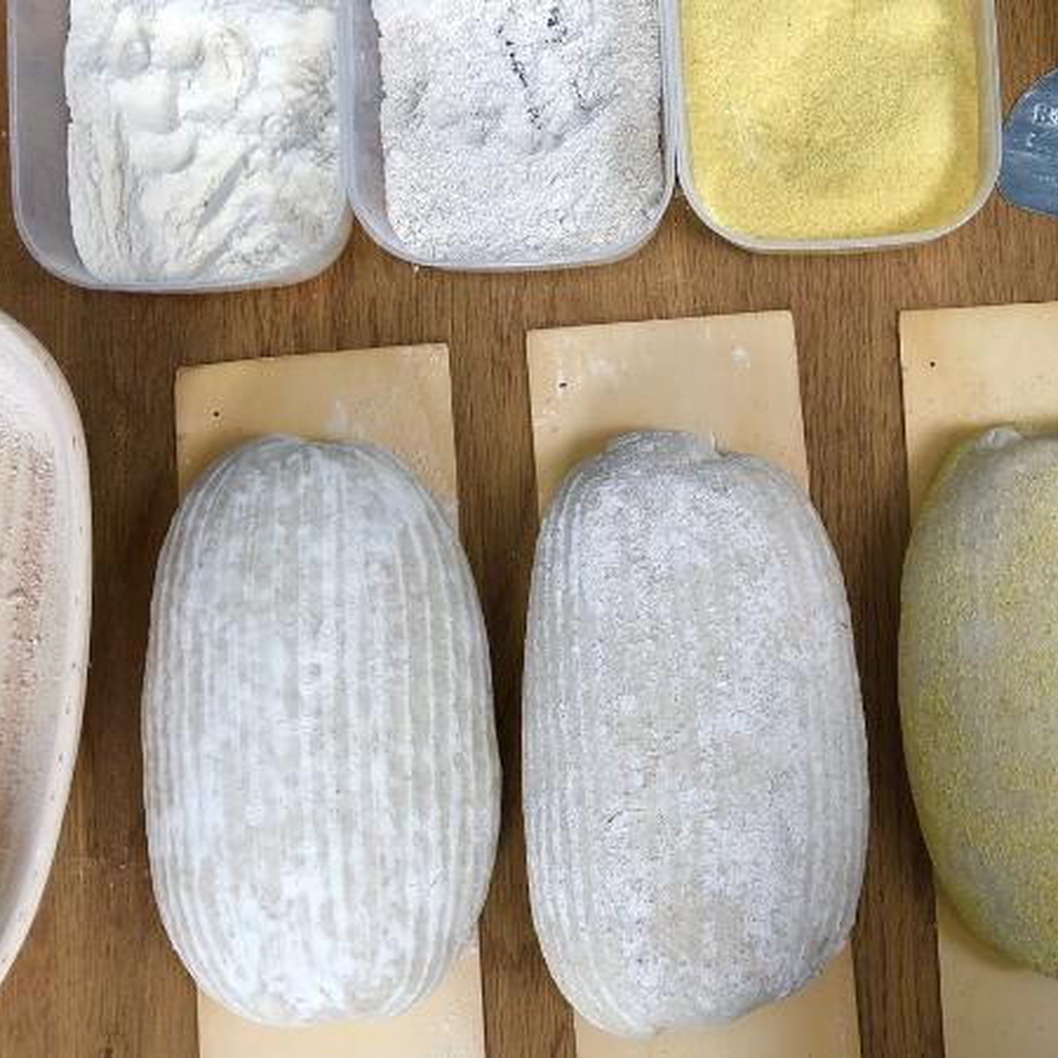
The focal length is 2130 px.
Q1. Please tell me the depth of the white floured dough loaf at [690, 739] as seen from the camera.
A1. Around 867 millimetres.

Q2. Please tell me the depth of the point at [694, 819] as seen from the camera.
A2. Around 865 millimetres.

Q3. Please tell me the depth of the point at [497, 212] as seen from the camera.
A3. Around 921 millimetres.

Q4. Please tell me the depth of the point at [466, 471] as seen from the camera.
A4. Around 940 millimetres.

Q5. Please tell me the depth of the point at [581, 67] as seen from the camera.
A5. Around 930 millimetres.

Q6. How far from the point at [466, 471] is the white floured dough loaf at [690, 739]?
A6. That's roughly 169 millimetres.

